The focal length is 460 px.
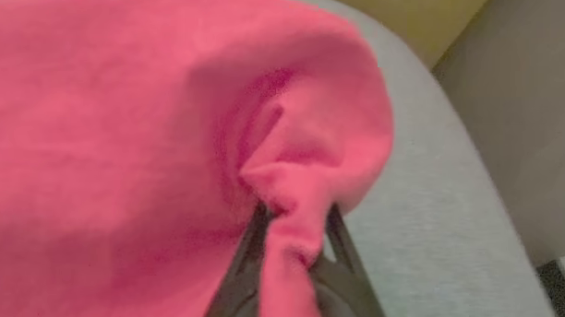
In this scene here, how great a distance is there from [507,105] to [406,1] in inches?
6.76

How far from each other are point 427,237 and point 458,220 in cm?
2.7

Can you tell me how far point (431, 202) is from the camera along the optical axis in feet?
0.743

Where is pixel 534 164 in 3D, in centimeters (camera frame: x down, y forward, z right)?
(0.6, 46.9, 26.2)

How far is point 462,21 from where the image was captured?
1.509 feet

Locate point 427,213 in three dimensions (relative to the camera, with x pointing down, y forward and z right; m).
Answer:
(0.027, 0.220, 0.071)

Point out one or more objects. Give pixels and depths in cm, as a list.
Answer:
- grey sofa cushion [455,280]: 20.1 cm

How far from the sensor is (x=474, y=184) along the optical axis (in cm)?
25.2

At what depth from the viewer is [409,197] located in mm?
222

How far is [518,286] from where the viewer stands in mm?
217

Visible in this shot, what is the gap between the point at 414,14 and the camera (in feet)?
1.434

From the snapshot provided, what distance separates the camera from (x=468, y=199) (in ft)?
0.794

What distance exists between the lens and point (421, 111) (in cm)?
27.7
